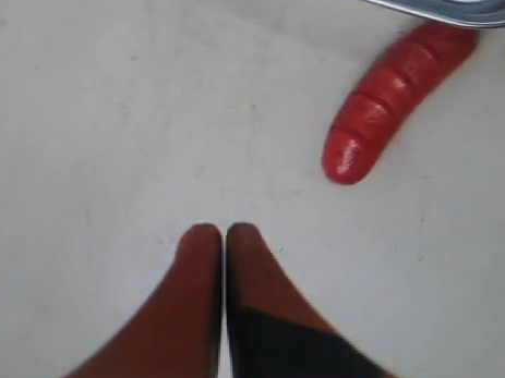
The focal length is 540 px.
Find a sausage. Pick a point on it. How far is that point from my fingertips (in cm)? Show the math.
Where the fingertips would meet: at (224, 266), depth ≈ 12.0 cm
Sausage: at (406, 74), depth ≈ 23.7 cm
Forward = object depth - fingertip depth = 23.7 - 12.0 = 11.7 cm
Right of the fingertips ≈ 8.2 cm
Down from the fingertips ≈ -5.3 cm
Straight-line distance = sqrt(forward^2 + right^2 + down^2) = sqrt(11.7^2 + 8.2^2 + (-5.3)^2) = 15.2 cm
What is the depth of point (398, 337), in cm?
27.6
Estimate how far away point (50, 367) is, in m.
0.351
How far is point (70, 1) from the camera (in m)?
0.329
